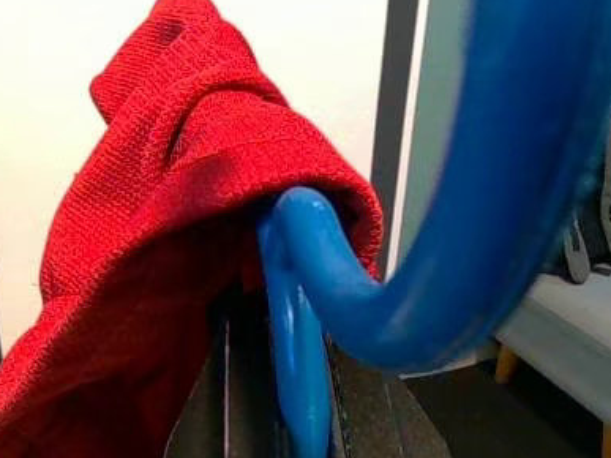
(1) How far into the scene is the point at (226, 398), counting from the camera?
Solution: 7.3 cm
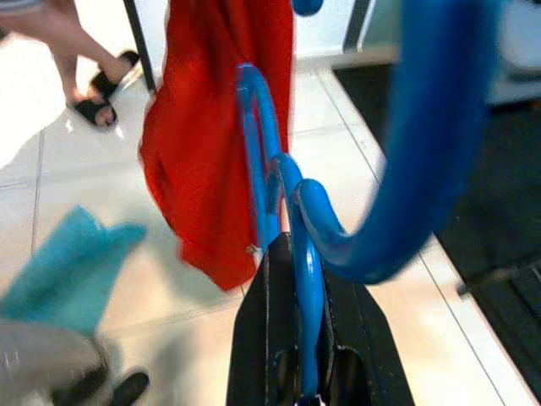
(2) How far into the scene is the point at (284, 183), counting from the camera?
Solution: 8.5 cm
